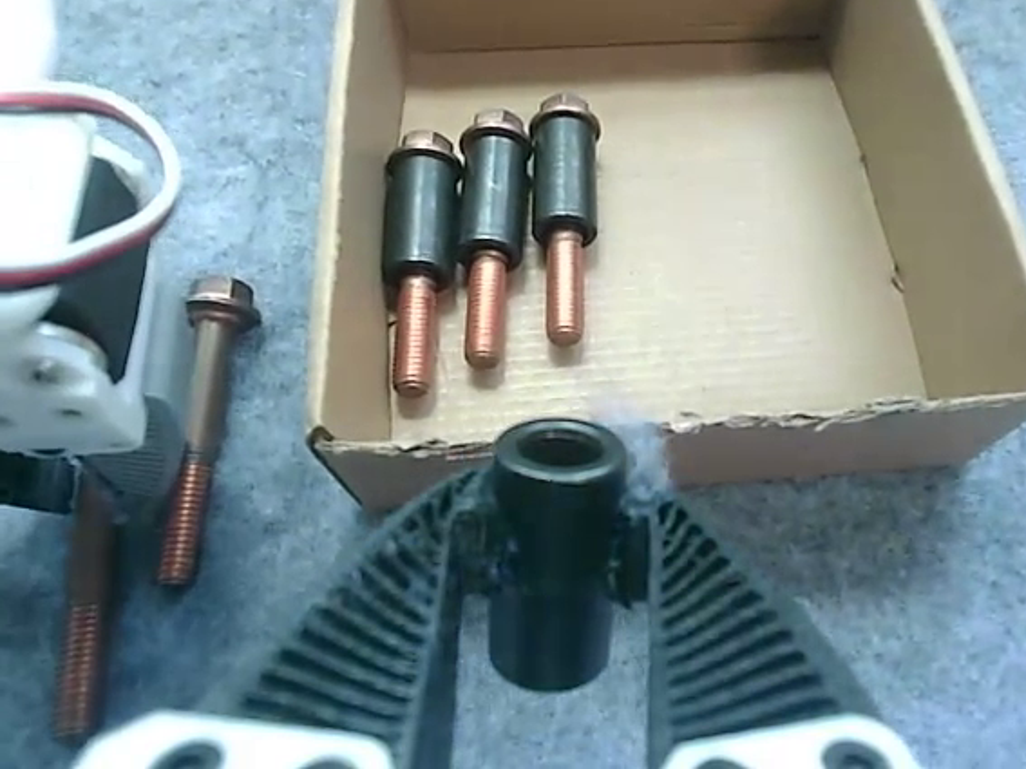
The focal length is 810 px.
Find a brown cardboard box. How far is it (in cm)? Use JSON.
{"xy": [818, 294], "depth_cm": 22.9}
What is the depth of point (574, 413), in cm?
20.9
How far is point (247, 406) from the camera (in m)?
0.207
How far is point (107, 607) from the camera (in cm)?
18.0
